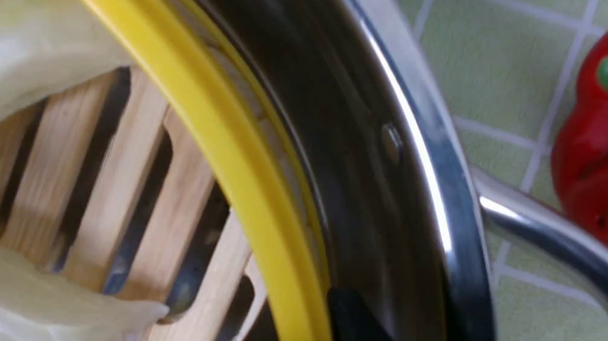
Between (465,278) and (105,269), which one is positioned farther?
(105,269)

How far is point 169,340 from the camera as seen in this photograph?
0.124 meters

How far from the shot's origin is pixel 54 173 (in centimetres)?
12.6

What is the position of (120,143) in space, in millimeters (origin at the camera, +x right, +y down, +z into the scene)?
(-42, -6, 125)

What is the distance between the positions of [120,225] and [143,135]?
0.072ft

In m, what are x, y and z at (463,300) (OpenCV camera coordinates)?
(0.029, 0.024, 0.100)

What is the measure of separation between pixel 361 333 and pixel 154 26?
0.188 feet

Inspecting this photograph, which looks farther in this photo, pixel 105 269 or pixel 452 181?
pixel 105 269

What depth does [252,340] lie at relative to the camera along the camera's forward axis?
8.9 centimetres

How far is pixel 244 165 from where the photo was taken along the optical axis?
0.075 meters

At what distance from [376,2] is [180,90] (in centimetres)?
4.3

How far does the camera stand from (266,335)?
8.8 cm

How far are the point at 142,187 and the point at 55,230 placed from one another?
0.90 inches

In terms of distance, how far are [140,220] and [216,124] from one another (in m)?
0.062

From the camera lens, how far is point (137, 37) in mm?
72

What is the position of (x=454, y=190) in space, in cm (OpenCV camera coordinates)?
(2.7, 0.4, 10.0)

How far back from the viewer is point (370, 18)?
0.098m

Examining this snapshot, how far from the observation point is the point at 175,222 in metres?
0.125

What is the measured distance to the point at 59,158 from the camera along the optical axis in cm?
12.5

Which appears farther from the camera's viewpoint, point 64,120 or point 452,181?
point 64,120
